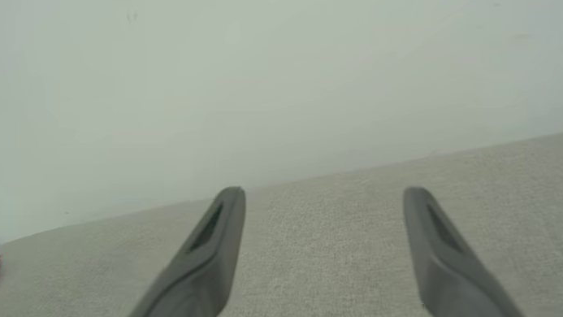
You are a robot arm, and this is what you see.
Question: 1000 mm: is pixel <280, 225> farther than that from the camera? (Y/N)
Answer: N

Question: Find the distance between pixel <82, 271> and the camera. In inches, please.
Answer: 18.6 in

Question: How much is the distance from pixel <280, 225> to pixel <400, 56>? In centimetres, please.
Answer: 32.3 cm

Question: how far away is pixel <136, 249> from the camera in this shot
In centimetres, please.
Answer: 47.4 cm

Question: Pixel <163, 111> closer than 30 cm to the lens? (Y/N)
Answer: N

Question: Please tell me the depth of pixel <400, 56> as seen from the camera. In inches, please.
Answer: 22.6 in

